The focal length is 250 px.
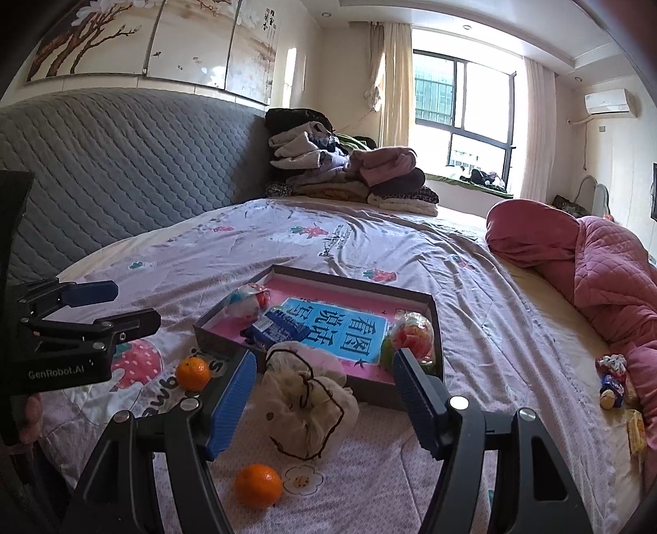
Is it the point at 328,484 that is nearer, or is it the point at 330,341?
the point at 328,484

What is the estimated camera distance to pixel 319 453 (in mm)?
169

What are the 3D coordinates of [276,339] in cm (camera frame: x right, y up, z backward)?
(-5.7, -6.1, -28.6)

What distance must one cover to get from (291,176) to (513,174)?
118.77 inches

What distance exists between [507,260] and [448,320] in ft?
1.746

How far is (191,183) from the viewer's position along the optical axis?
874 millimetres

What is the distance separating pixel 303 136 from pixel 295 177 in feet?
0.809

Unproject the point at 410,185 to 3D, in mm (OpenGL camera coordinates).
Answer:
(439, 527, -1183)

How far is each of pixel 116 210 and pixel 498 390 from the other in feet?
3.316

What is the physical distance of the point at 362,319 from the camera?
0.380 metres

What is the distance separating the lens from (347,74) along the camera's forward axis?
2127 millimetres

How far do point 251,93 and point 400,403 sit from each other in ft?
6.392

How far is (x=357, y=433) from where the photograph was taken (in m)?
0.207

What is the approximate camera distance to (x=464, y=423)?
62 mm

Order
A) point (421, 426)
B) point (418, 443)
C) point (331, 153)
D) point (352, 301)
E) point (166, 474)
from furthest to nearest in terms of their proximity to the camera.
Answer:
point (331, 153)
point (352, 301)
point (418, 443)
point (166, 474)
point (421, 426)

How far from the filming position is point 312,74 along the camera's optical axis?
82.53 inches

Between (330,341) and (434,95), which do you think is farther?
(434,95)

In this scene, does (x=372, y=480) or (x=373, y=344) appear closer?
(x=372, y=480)

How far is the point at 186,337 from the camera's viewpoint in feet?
1.011

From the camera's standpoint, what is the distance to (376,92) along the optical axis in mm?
2092

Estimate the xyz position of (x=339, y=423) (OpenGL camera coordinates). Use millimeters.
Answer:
(11, -110, -183)

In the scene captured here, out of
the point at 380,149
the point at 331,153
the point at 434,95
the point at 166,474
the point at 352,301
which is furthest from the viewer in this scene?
the point at 434,95

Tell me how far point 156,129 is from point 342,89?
2.458 metres
